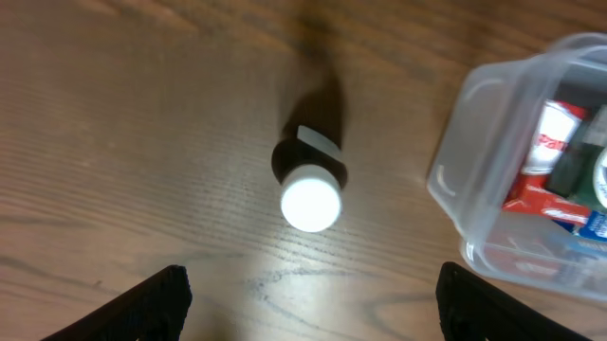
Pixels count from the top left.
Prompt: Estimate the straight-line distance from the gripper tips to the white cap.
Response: approx. 57 millimetres

